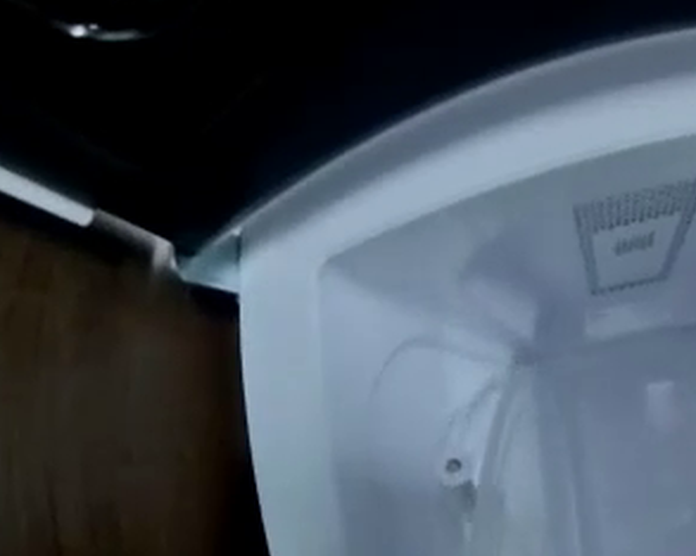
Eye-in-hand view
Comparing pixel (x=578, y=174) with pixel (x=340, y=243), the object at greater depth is pixel (x=340, y=243).
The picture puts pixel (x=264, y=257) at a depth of 11 cm.
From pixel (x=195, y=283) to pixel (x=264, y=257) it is 2 cm.
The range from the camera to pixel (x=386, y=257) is 9 cm.
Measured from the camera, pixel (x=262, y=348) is 10 cm away.
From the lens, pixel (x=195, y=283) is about 11 cm away.
